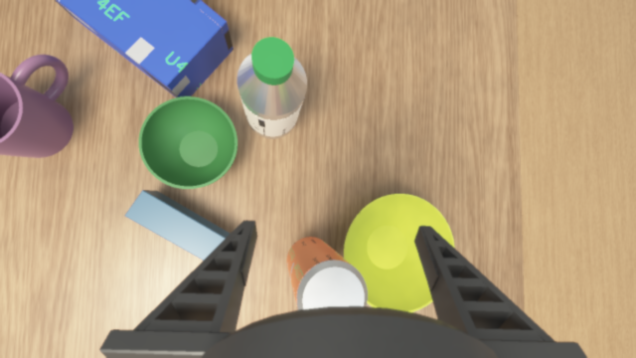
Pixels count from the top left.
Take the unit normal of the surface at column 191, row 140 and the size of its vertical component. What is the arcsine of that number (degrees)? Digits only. 90
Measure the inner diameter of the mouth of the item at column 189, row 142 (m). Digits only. 0.09
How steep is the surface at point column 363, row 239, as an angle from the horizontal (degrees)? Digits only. 41
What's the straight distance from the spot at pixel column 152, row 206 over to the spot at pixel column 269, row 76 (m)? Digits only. 0.18
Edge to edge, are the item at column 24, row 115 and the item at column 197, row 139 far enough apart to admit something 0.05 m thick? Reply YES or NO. YES
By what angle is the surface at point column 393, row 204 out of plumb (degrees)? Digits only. 43
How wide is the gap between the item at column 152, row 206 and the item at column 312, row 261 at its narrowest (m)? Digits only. 0.06
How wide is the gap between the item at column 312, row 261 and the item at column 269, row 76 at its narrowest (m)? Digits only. 0.12
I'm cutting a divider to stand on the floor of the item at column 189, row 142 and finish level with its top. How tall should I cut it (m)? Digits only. 0.04
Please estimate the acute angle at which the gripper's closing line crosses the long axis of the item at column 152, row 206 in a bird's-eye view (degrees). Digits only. 30
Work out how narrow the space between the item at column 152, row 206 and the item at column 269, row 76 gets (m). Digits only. 0.11
